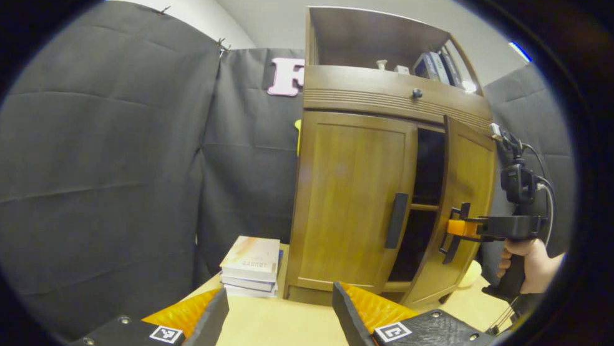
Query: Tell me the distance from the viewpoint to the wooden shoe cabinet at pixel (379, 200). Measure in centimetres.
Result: Approx. 47.9 cm
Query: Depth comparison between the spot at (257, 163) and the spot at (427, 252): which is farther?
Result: The spot at (257, 163)
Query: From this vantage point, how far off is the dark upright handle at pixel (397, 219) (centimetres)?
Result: Approx. 44.3 cm
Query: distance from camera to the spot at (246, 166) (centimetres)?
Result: Approx. 103.6 cm
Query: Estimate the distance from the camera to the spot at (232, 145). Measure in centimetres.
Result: Approx. 102.7 cm
